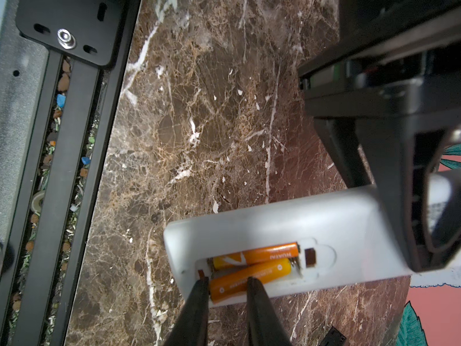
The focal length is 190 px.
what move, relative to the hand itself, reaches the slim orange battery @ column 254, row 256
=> Relative to the gripper's fingertips, the slim orange battery @ column 254, row 256 is positioned 1.5 cm right, 1.2 cm up and 0.8 cm forward.
